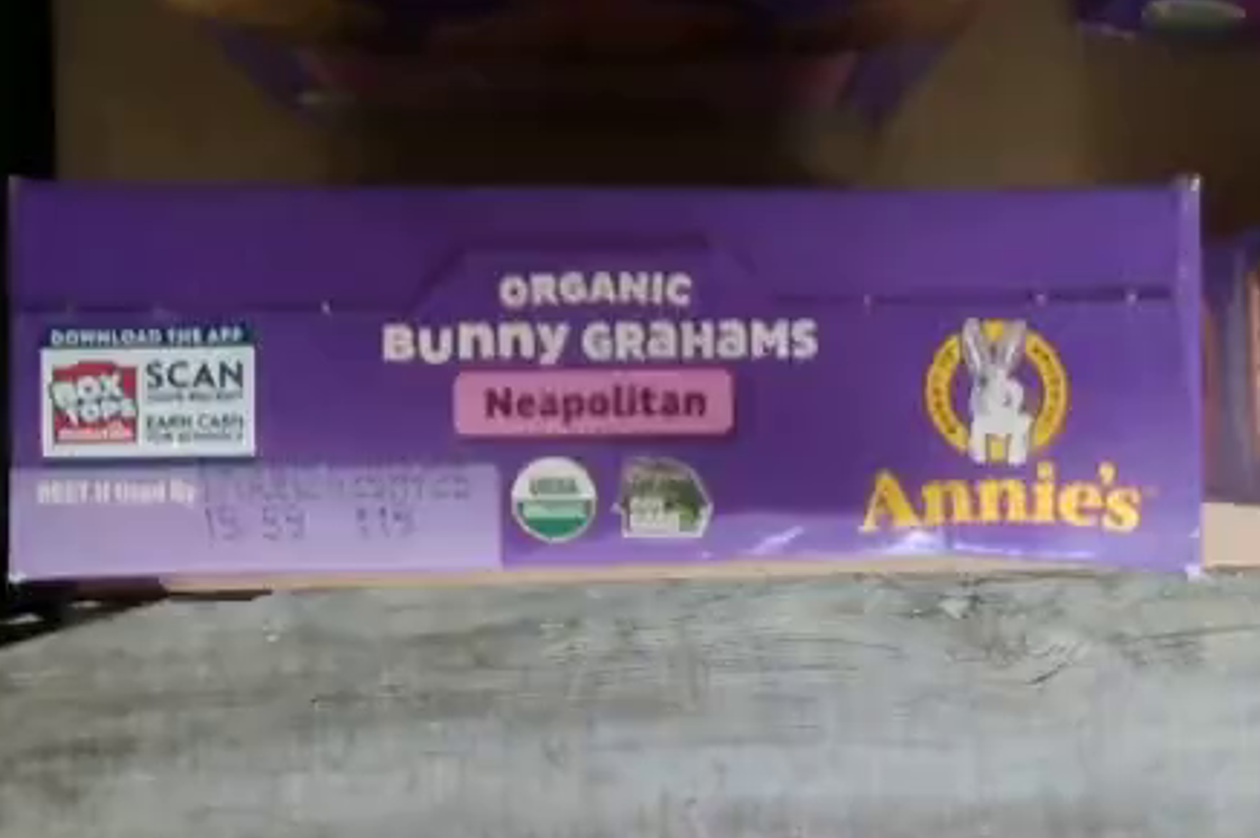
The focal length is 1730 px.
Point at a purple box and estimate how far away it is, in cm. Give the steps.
Pixel: (273, 382)
Edge pixels: (13, 382), (1200, 382)
Span in pixels = 1200 - 13 = 1187 px
Actual span ~ 13.5 cm
Depth = focal length * actual span / span in pixels = 1730 * 13.5 / 1187 = 19.7 cm
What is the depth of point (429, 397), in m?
0.198
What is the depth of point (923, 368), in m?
0.197
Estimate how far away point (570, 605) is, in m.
0.469
